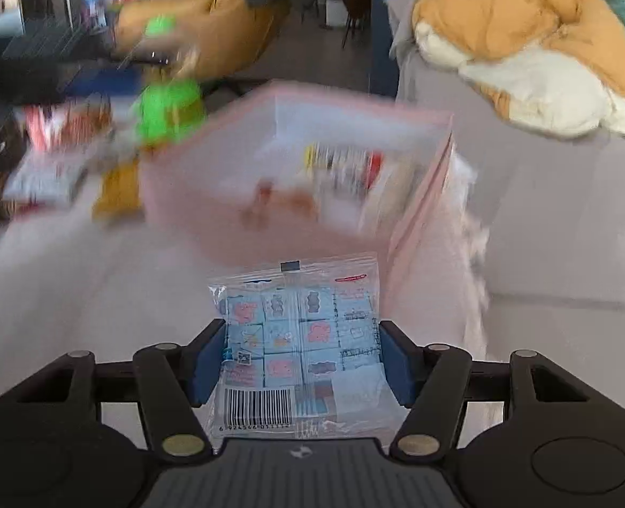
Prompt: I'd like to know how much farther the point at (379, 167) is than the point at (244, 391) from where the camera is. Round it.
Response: ~24 centimeters.

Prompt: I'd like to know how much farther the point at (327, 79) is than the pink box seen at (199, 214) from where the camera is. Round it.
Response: ~189 centimeters.

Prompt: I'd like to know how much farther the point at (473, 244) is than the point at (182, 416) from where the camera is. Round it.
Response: ~24 centimeters.

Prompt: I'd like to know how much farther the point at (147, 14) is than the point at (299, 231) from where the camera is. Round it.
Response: ~109 centimeters.

